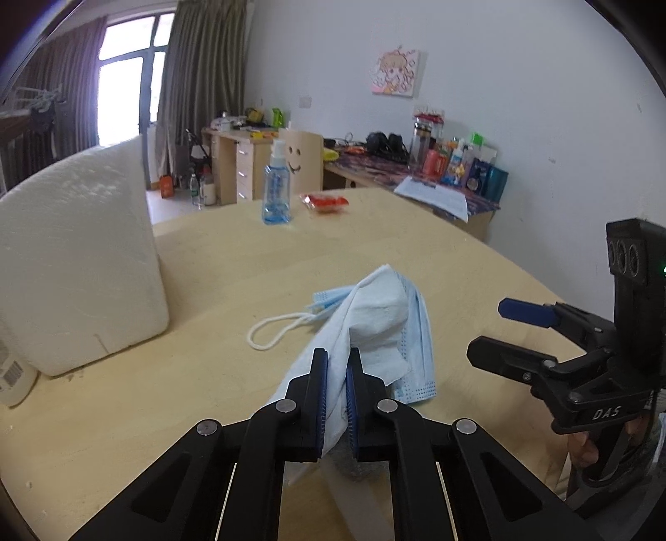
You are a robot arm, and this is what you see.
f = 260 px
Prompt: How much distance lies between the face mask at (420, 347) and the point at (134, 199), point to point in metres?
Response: In the real scene, the face mask at (420, 347) and the point at (134, 199) are separated by 0.217 m, point to point.

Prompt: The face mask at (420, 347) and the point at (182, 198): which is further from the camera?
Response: Measured from the camera, the farther of the face mask at (420, 347) and the point at (182, 198) is the point at (182, 198).

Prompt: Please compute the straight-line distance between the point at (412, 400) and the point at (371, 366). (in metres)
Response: The real-world distance between the point at (412, 400) and the point at (371, 366) is approximately 0.048 m.

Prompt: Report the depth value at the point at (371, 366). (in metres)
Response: The z-distance from the camera to the point at (371, 366) is 0.133 m.

